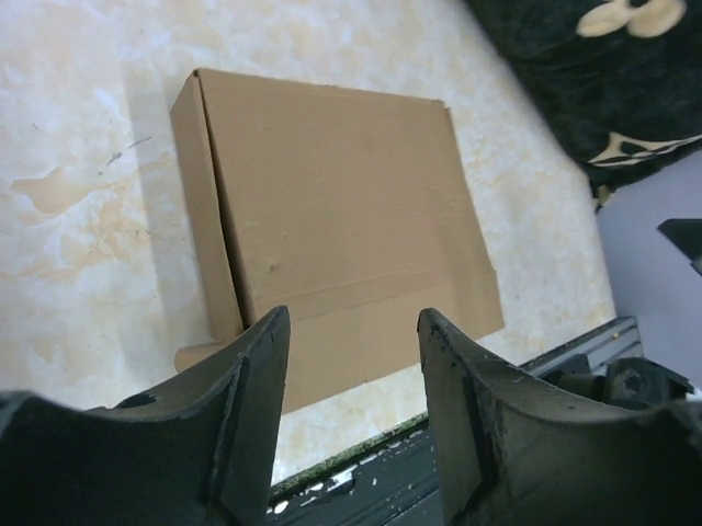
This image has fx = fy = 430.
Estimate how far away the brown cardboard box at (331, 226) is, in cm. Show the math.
Actual span ≈ 23.2 cm
Opposite edges: (290, 82), (374, 378)
Span in pixels = √((374 - 290)² + (378 - 82)²) = 308 px
Depth = focal length × actual span / span in pixels = 430 × 23.2 / 308 = 32.4 cm
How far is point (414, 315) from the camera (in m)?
0.350
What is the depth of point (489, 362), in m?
0.096
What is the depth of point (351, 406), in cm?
39.1
